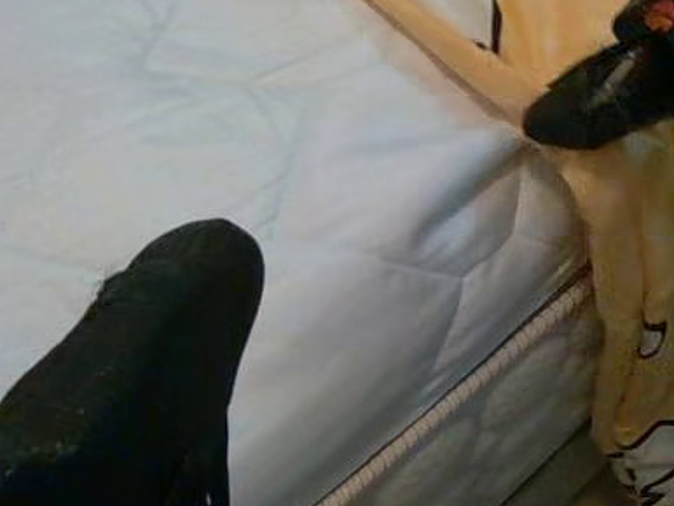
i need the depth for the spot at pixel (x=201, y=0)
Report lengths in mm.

385 millimeters.

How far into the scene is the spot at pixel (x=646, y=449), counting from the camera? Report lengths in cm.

48 centimeters.

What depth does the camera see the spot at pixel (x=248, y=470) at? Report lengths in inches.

11 inches.

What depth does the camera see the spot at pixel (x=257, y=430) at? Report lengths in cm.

28 centimeters.

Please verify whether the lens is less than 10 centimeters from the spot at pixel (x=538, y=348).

No.

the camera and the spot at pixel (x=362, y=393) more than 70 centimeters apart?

No.

